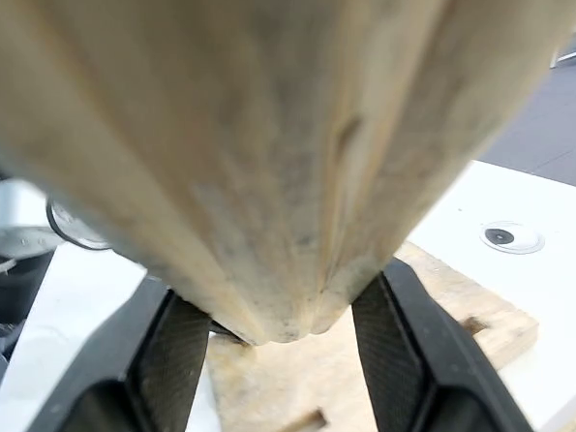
Tell me if the surface at (308, 202) is nearer to the camera than 80 millimeters. True or false? -> True.
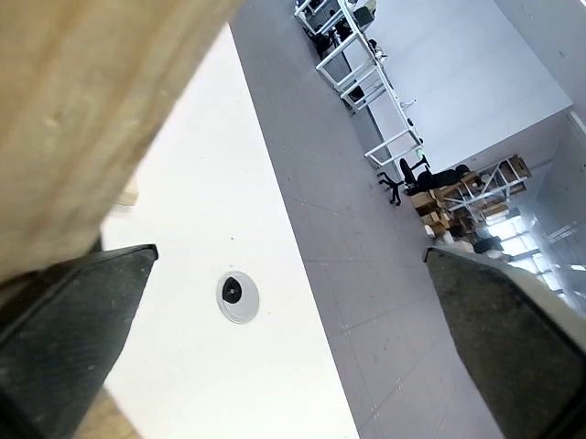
Tell me if the surface at (246, 262) is nearer to the camera than 500 millimeters. True or false? -> True.
